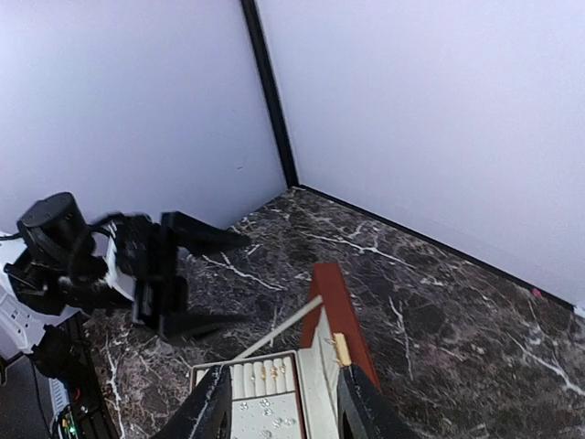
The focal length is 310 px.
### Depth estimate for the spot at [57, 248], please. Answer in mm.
About 230 millimetres.

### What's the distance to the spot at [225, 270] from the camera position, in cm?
Around 69.2 centimetres.

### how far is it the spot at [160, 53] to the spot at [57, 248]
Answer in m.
It comes to 0.551 metres.

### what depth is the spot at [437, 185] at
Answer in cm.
57.2 centimetres, roughly.

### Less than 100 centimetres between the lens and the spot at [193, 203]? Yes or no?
yes

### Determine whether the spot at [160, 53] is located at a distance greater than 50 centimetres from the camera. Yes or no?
yes

